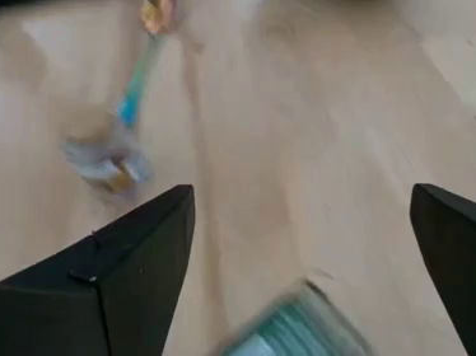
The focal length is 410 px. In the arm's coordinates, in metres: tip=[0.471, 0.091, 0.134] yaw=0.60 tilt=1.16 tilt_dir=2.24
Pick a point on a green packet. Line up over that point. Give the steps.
Green packet: pixel (303, 328)
Where the gripper would land: (322, 320)
Offset right in the picture ≈ -0.008 m
Offset up in the picture ≈ -0.003 m
Picture right, in the arm's axes = (cos(yaw), sin(yaw)) = (cos(0.60), sin(0.60)) = (0.825, 0.565)
Picture up, in the arm's axes = (-sin(yaw), cos(yaw)) = (-0.565, 0.825)
Move = offset right * picture right + offset up * picture up = -0.008 * (0.825, 0.565) + (-0.003) * (-0.565, 0.825) = (-0.005, -0.007) m
New position = tip + move = (0.471, 0.091) + (-0.005, -0.007) = (0.466, 0.084) m
Distance to move = sqrt((-0.005)^2 + (-0.007)^2) = 0.009 m
Already lined up (within 0.02 m)? 0.009 < 0.02, so yes
